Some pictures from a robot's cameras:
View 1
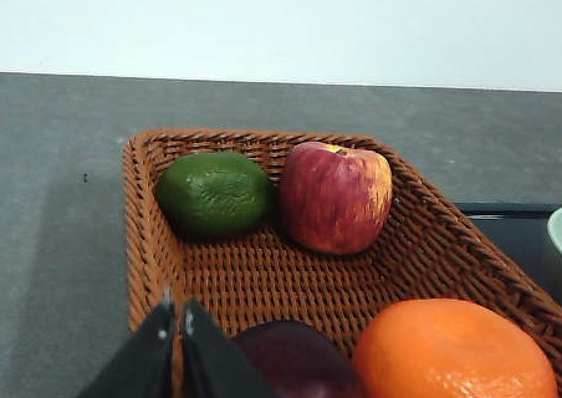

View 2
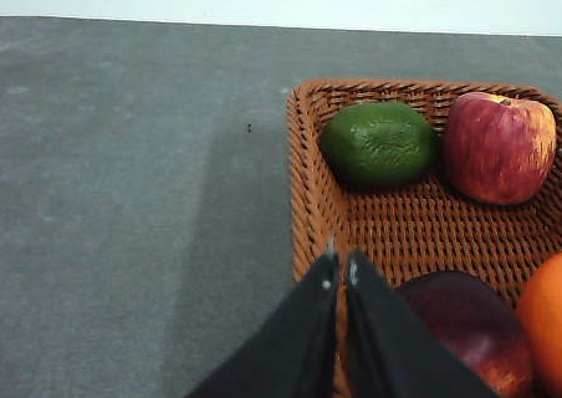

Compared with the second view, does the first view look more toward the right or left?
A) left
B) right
B
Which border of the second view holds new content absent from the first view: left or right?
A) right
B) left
B
